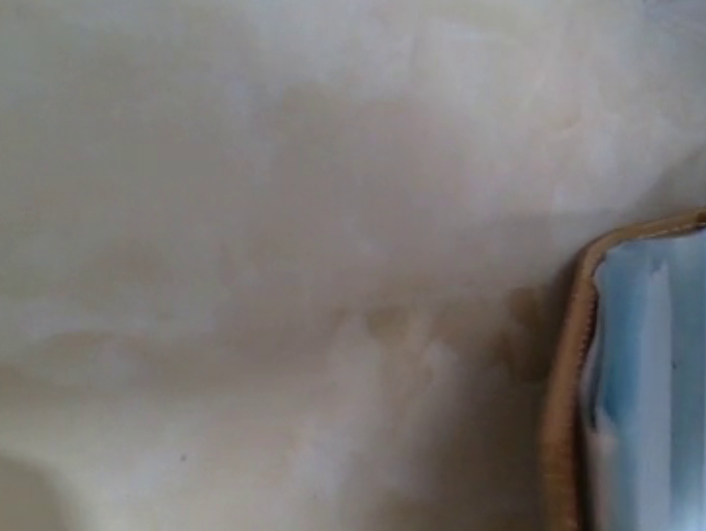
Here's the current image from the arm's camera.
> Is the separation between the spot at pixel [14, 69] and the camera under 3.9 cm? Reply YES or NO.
NO
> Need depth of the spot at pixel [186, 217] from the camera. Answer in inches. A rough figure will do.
4
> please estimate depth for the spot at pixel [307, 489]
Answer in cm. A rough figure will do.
12
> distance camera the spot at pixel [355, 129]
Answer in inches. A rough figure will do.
5
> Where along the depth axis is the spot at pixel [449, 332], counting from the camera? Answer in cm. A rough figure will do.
14
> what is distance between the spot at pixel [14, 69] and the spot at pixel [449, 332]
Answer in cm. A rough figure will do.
8
